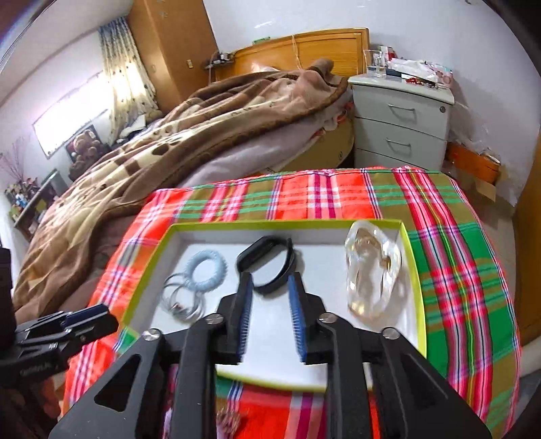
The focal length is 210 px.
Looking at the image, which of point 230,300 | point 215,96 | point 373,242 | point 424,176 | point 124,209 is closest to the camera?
point 230,300

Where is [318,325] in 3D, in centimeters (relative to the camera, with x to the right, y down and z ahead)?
(2.0, 3.9, 7.5)

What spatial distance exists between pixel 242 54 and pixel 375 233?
1774 millimetres

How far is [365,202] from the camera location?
0.805ft

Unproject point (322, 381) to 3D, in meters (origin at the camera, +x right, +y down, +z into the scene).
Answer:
(0.043, 0.122, 0.128)

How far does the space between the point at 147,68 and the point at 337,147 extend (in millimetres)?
2279

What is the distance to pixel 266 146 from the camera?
531 millimetres

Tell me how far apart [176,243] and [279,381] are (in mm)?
211

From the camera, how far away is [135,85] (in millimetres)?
1584

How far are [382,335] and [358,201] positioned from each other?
214 millimetres

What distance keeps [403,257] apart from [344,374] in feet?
0.537

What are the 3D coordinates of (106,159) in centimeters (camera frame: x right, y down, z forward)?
(-116.7, -48.0, 109.6)

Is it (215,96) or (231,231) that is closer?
(231,231)

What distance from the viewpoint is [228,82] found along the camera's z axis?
42.32 inches

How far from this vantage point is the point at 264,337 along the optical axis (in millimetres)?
166

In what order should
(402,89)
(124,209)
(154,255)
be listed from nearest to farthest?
(154,255), (124,209), (402,89)

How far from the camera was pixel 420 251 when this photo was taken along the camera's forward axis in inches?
7.29

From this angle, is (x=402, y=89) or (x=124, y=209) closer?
(x=124, y=209)

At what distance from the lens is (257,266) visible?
0.220 metres

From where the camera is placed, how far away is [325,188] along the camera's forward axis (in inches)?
10.93

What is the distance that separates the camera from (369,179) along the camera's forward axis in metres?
0.273

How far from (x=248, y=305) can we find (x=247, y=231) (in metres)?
0.145

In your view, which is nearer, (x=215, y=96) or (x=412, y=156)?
(x=412, y=156)
